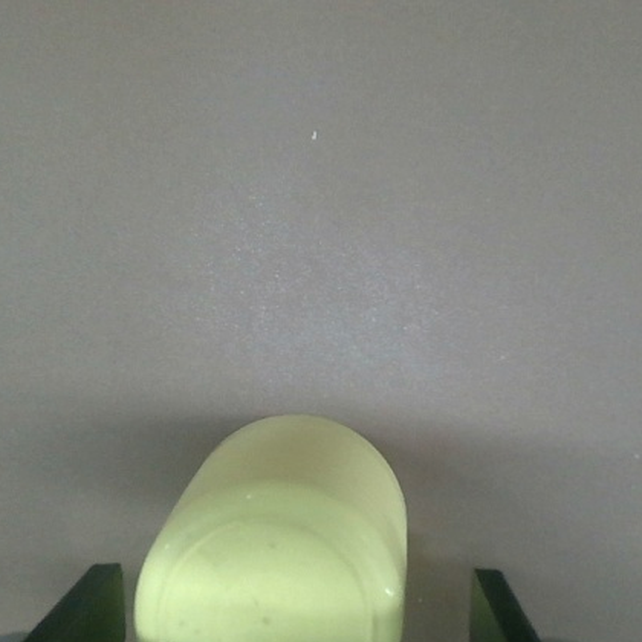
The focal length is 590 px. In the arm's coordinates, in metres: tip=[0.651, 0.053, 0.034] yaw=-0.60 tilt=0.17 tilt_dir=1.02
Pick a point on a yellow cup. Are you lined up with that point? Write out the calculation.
Yellow cup: pixel (271, 584)
Going straight down, the gripper lands at: (302, 584)
Gap right in the image ≈ -0.002 m
Gap up in the image ≈ 0.014 m
Image right, in the arm's axes = (cos(yaw), sin(yaw)) = (cos(-0.60), sin(-0.60)) = (0.825, -0.565)
Image up, in the arm's axes = (-sin(yaw), cos(yaw)) = (0.565, 0.825)
Move = gap right × image right + gap up × image up = -0.002 × (0.825, -0.565) + 0.014 × (0.565, 0.825) = (0.006, 0.013) m
Goal = tip + move = (0.651, 0.053) + (0.006, 0.013) = (0.657, 0.066) m
Distance to move = √(0.006² + 0.013²) = 0.014 m
Lined up (within 0.02 m)? 0.014 < 0.02, so yes
